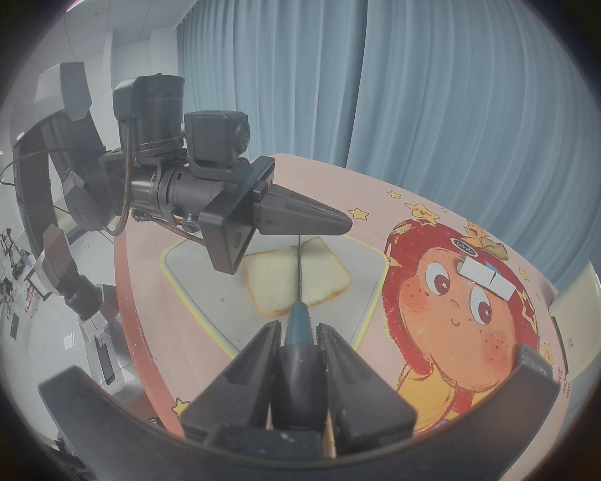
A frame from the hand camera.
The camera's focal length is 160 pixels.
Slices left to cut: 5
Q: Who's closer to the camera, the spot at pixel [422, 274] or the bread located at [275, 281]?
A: The bread located at [275, 281], I think.
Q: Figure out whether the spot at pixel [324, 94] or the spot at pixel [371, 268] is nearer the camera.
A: The spot at pixel [371, 268].
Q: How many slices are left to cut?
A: 5 slices
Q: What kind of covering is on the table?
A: A pink cloth or mat with a cartoon character and stars
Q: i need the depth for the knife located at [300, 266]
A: Depth: 0.176 m.
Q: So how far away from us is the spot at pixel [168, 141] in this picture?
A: About 0.089 m from the camera.
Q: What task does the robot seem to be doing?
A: Cutting bread
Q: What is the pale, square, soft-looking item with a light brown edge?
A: A slice of bread
